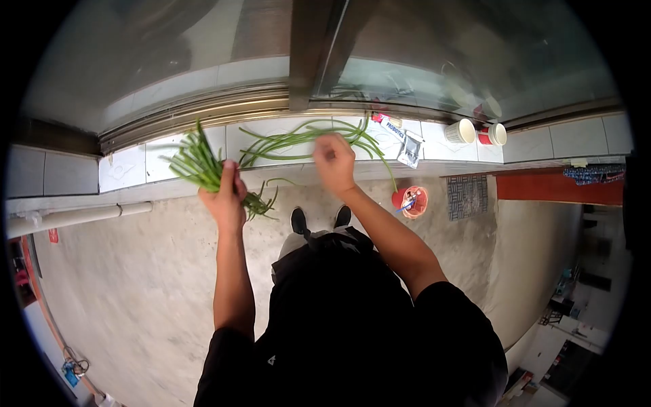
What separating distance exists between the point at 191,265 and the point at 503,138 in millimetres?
2086

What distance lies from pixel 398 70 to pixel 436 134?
22.0cm

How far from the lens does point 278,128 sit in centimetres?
45.3

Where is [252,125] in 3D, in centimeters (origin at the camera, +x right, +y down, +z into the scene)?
(-16.2, -18.0, 43.9)

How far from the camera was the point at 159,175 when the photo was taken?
0.411m

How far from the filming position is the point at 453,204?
174.4 cm

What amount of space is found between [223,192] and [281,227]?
1241mm

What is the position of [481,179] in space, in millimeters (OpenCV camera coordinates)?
(1710, -264, 1761)

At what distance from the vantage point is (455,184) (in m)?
1.732

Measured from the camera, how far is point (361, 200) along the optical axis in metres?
0.428

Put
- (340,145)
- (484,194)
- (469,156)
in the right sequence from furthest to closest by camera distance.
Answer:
(484,194), (469,156), (340,145)

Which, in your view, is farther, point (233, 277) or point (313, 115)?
point (313, 115)

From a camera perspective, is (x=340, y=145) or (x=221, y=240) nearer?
(x=221, y=240)

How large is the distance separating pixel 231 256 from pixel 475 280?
270.4cm

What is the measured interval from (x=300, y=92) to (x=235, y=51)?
2.260 ft

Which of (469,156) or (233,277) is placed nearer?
(233,277)

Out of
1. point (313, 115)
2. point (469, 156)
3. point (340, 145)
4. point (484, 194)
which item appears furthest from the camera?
point (484, 194)

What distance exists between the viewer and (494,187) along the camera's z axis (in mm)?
1827

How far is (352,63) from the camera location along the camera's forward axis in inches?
18.78

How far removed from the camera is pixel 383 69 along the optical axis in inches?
19.00

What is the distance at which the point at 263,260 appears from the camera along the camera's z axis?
145.6 centimetres

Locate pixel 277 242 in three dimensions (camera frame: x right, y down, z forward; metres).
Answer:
(-0.332, 0.278, 1.479)

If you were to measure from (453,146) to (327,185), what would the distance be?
1.391ft
